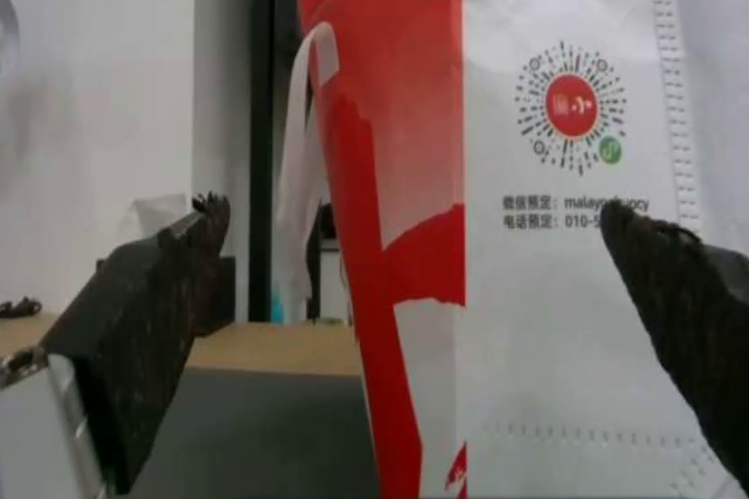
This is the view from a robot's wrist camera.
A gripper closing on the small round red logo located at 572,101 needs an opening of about 0.8 in.
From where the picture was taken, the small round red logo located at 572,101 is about 7.3 in away.
